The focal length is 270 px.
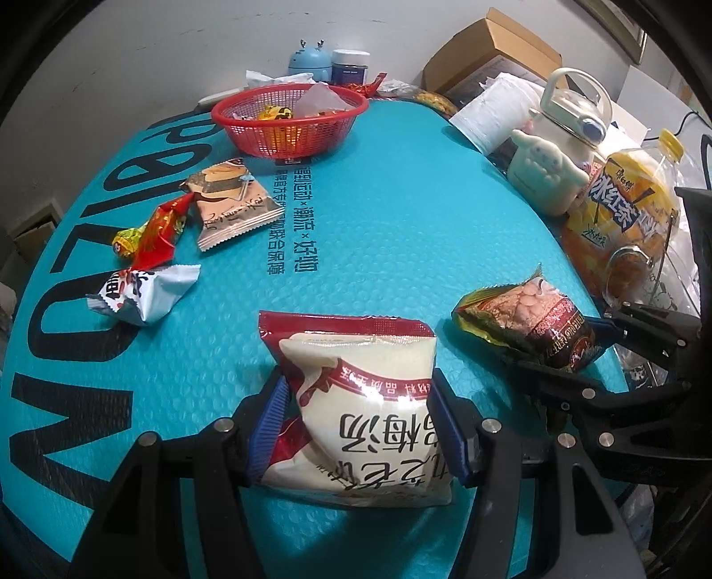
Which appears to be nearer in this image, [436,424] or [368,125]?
[436,424]

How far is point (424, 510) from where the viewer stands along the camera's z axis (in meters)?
0.104

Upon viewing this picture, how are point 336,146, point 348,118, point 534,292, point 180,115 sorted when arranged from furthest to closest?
1. point 180,115
2. point 336,146
3. point 348,118
4. point 534,292

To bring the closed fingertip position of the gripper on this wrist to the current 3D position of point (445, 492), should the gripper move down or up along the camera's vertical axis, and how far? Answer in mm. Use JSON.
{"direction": "down", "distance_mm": 40}

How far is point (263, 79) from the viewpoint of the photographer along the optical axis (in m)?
0.349

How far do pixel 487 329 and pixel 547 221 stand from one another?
0.694 feet

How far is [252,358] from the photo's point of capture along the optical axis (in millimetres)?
142

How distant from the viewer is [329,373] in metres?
0.091

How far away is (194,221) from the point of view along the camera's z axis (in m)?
0.196

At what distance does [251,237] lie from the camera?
191 mm

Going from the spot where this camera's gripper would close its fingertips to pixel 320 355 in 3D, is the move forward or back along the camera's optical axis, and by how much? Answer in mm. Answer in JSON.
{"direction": "back", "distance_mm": 35}

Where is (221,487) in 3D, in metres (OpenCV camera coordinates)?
(-0.032, 0.046, 0.050)

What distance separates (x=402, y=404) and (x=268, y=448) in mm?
48

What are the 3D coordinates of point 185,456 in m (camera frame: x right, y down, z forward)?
(-0.052, 0.048, 0.062)

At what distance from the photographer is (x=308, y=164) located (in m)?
0.255

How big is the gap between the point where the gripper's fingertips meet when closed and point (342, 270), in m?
0.076

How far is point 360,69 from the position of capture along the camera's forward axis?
15.14 inches

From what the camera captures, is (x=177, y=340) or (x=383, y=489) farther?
(x=177, y=340)

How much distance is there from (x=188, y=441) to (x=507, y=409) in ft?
0.529

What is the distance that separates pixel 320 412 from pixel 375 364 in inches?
1.01

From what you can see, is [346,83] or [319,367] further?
[346,83]

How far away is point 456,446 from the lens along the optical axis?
2.81 inches

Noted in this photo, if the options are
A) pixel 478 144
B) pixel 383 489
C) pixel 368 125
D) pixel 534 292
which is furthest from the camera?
pixel 368 125

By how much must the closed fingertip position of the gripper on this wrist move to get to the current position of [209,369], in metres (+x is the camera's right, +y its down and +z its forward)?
(-0.081, 0.004, 0.005)

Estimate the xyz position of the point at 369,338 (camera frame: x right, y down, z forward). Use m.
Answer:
(0.006, 0.014, 0.102)

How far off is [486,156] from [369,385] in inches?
14.39

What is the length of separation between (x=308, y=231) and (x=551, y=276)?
0.210 metres
